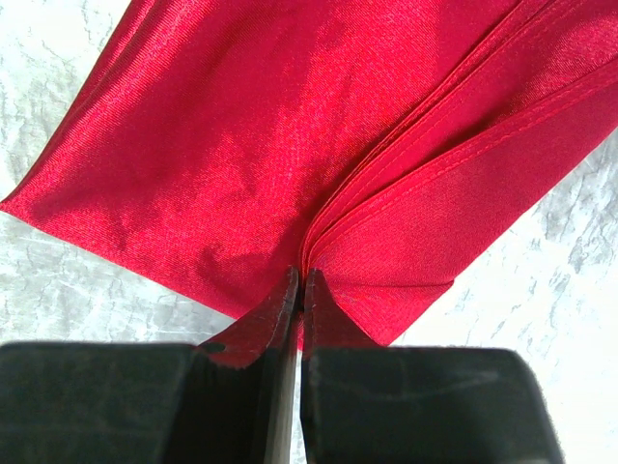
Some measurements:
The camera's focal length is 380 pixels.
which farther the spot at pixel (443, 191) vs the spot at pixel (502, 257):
the spot at pixel (502, 257)
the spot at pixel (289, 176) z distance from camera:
15 cm
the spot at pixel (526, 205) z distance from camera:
18 cm
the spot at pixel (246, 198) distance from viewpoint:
15 cm
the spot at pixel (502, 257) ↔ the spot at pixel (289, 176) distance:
13 cm
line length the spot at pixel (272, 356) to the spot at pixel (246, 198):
9 cm
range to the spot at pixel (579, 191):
20 cm
